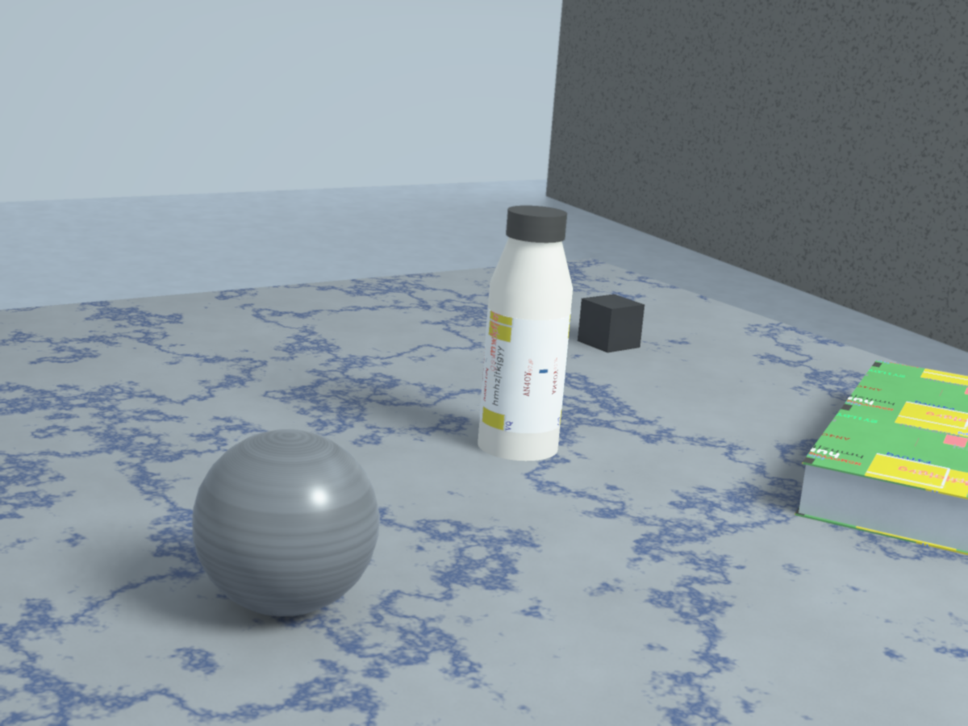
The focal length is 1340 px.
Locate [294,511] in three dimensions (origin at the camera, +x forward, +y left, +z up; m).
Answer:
(0.473, 0.067, -0.052)

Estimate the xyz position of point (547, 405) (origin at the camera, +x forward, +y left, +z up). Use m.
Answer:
(0.680, -0.032, -0.022)

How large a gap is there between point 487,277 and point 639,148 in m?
4.039

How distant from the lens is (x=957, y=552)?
61.2cm

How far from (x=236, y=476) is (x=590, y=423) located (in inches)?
12.02

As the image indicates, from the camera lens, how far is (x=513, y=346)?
668mm

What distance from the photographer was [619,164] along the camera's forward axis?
5122mm

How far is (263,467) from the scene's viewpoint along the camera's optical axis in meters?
0.480

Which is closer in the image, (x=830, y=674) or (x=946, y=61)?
(x=830, y=674)

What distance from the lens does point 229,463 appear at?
0.488 meters

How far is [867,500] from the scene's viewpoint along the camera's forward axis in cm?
62.6

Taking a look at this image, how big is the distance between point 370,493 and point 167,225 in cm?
418.5

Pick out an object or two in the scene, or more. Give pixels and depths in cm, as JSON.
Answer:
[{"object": "bottle", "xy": [527, 338], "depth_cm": 66.6}]

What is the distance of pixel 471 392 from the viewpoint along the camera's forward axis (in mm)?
786

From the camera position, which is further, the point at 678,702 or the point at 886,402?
the point at 886,402

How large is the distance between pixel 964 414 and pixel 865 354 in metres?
0.210

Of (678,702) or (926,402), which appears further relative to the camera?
(926,402)

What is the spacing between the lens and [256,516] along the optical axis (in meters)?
0.473
